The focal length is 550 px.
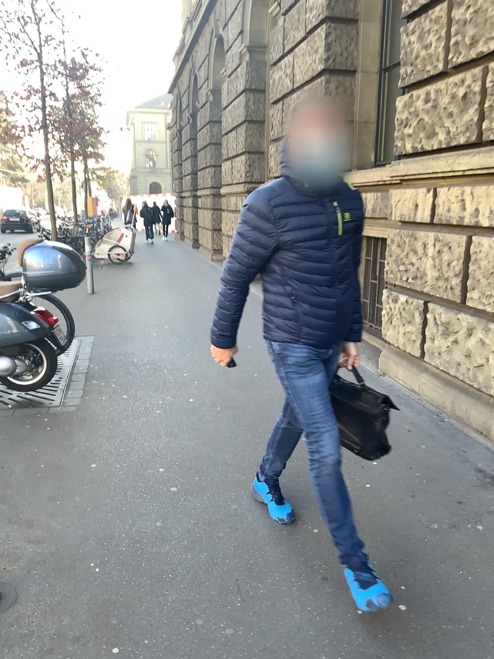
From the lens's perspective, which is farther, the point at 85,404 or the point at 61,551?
the point at 85,404

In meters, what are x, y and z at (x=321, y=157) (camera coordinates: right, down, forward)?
(0.27, -0.60, 1.98)

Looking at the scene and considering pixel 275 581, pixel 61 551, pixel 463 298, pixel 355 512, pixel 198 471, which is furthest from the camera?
pixel 463 298

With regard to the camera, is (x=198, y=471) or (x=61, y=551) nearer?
(x=61, y=551)

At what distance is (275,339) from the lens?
2107 millimetres

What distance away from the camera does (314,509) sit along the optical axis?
2600 mm

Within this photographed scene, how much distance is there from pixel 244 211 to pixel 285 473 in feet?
5.13

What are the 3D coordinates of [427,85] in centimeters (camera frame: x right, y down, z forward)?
(127, -167, 383)

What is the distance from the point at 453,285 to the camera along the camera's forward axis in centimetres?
368

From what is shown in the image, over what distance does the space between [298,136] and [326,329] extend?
0.74 metres

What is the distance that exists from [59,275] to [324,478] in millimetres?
2650

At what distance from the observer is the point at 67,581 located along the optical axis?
2113 mm

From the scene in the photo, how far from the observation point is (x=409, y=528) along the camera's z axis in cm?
248

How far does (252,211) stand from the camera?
200cm

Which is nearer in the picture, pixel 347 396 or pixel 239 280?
pixel 239 280

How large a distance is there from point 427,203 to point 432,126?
0.52 m

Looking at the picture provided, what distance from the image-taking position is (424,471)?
299 centimetres

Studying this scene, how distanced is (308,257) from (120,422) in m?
2.12

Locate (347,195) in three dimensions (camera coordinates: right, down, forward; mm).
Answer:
(403, -503, 2170)

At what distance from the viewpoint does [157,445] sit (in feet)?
10.8

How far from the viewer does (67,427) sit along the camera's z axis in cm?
357

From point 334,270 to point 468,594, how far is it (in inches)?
52.5

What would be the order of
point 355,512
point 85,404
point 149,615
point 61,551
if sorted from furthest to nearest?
1. point 85,404
2. point 355,512
3. point 61,551
4. point 149,615
